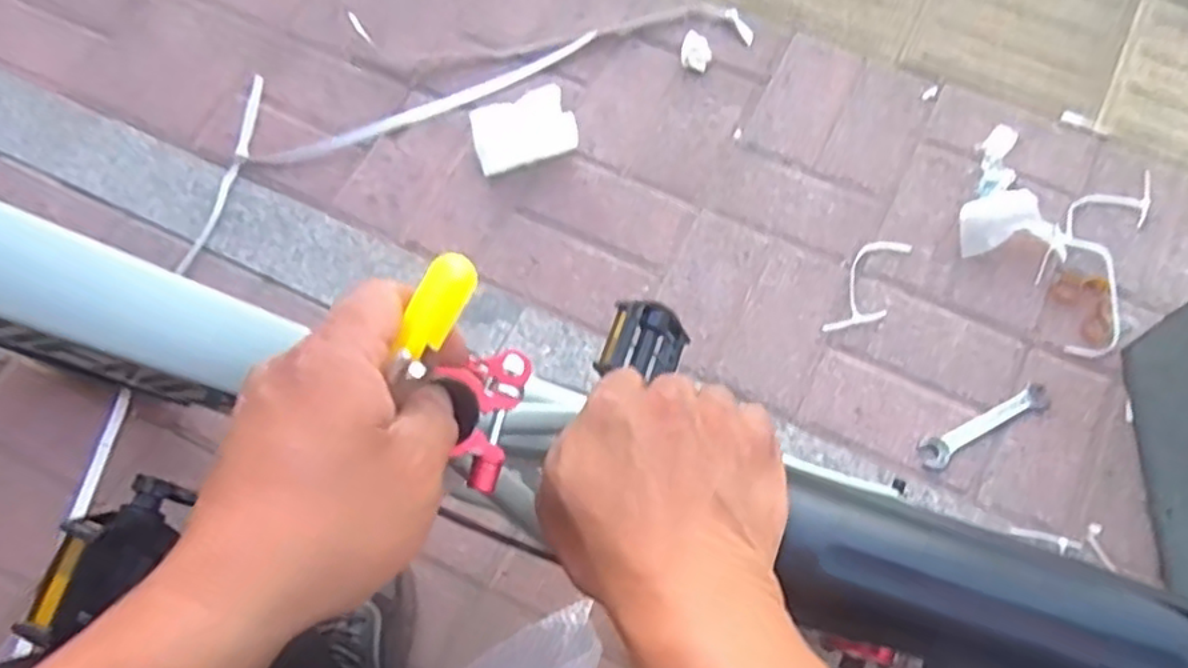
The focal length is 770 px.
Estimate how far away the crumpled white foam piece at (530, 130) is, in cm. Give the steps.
Opposite edges: (473, 147), (574, 114)
Real size parallel to the image plane ≈ 12.9 cm
Apparent size = √((574 - 473)² + (147 - 114)²) = 106 px
Depth = focal length × real size / apparent size = 770 × 12.9 / 106 = 93.7 cm
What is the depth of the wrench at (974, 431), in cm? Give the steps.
Opposite edges: (922, 463), (1046, 389)
Real size parallel to the image plane ≈ 15.5 cm
Apparent size = √((1046 - 922)² + (463 - 389)²) = 144 px
Depth = focal length × real size / apparent size = 770 × 15.5 / 144 = 82.9 cm
